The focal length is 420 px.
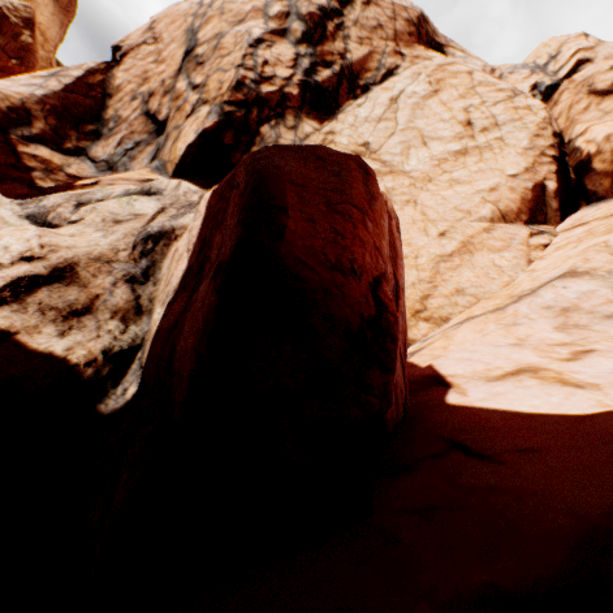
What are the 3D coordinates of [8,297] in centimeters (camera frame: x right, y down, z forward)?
(-351, -13, 528)

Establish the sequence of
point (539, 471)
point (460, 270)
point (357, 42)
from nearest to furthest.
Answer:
point (539, 471) → point (460, 270) → point (357, 42)

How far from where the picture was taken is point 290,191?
3.45 meters

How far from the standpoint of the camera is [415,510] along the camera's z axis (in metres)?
3.38

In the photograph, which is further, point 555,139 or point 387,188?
point 555,139

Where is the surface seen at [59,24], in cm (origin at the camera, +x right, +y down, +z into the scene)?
(-3443, -3971, 5919)

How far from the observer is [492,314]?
8925 millimetres

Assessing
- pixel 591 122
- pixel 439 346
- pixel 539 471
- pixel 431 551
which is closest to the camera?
pixel 431 551

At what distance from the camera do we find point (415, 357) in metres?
8.29

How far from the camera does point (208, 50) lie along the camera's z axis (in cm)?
1959

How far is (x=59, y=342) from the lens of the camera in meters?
5.33

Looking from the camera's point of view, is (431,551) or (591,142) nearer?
(431,551)

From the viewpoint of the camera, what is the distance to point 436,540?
120 inches

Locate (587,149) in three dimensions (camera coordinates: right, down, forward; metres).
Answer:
(10.51, -5.90, 14.38)

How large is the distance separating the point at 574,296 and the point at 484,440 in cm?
580

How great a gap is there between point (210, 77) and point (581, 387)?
19.3 metres

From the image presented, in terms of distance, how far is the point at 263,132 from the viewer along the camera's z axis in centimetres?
1703

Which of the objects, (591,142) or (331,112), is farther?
(331,112)

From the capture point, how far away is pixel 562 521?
2934 mm

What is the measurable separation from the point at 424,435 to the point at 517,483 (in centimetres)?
117

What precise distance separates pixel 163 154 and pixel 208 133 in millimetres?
3022

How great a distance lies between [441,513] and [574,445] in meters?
1.53

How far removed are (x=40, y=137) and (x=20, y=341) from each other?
19.1 meters
